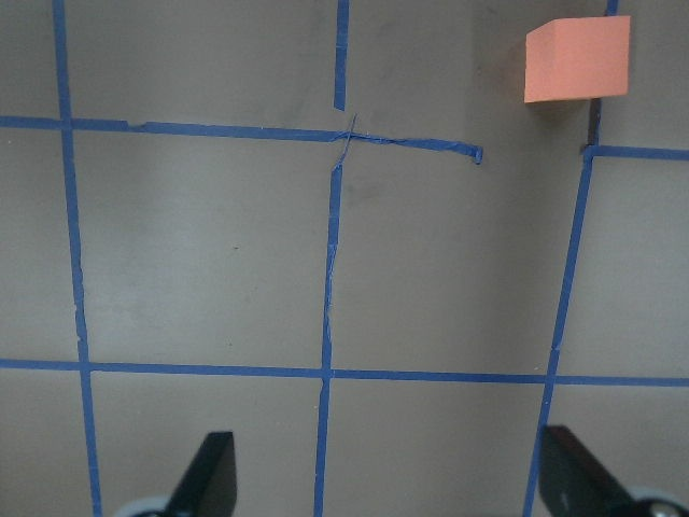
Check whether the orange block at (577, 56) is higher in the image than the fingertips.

yes

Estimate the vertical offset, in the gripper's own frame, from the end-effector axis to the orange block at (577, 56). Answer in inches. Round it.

7 up

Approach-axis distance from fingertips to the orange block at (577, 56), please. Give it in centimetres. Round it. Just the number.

26

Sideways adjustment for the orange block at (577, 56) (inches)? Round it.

7 right

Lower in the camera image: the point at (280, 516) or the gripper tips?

the point at (280, 516)

